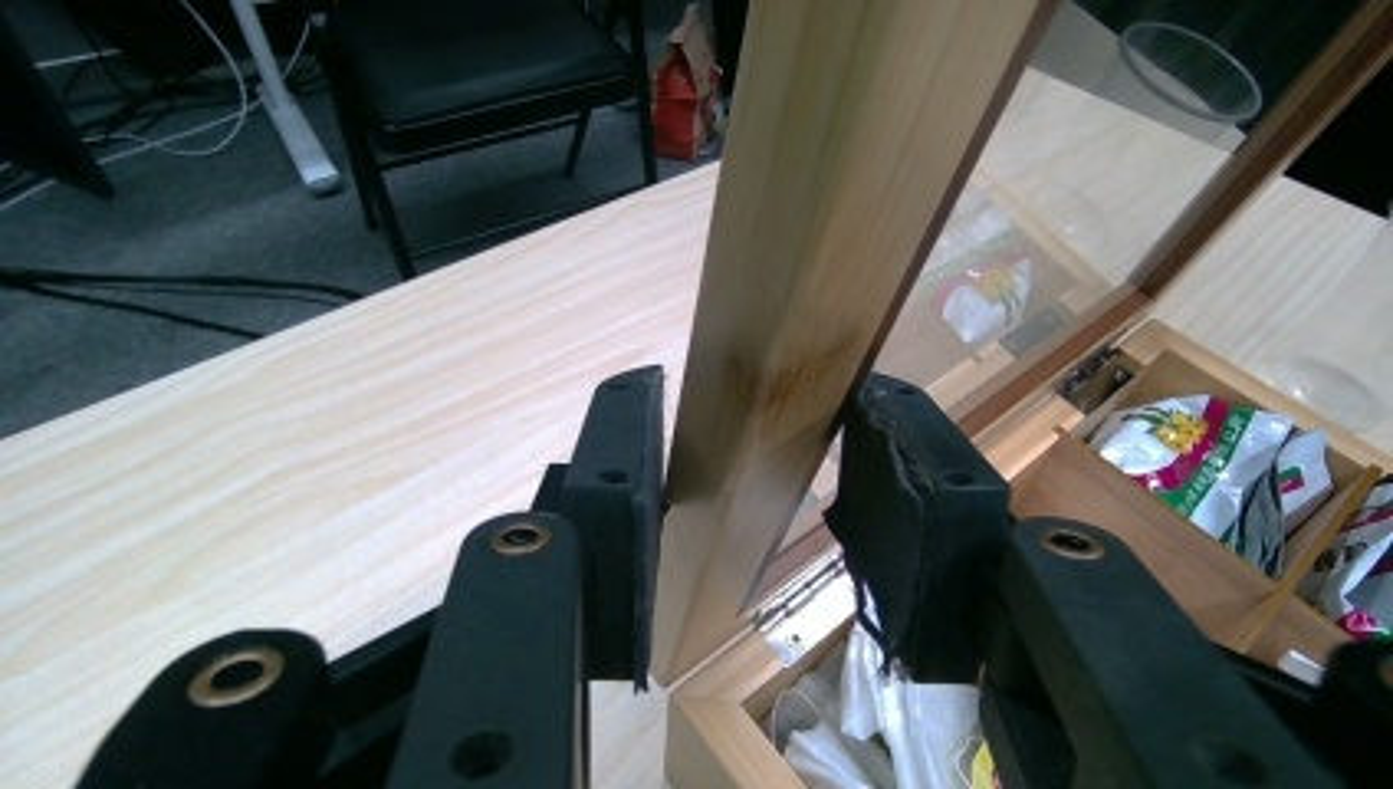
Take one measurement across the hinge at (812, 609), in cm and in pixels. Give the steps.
Physical size ≈ 1.5 cm
Edges: (792, 586), (830, 631)
Apparent size = √((830 - 792)² + (631 - 586)²) = 59 px
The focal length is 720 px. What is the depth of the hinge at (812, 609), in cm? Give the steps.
Depth = focal length × physical size / apparent size = 720 × 1.5 / 59 = 18.3 cm
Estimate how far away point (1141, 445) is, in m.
0.245
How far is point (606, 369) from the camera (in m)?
0.339
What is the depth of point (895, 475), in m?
0.081
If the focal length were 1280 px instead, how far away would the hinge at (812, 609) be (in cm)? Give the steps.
Depth = focal length × physical size / apparent size = 1280 × 1.5 / 59 = 32.5 cm
